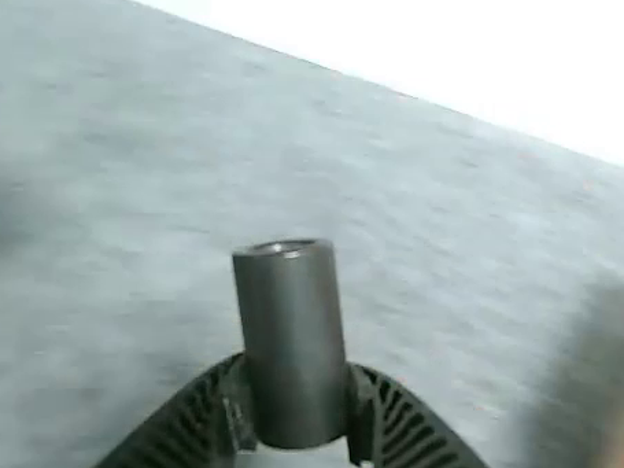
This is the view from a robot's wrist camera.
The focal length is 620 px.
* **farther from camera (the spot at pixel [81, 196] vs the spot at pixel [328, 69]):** spot at pixel [328, 69]
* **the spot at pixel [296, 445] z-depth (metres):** 0.12
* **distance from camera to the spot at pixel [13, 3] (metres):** 0.50
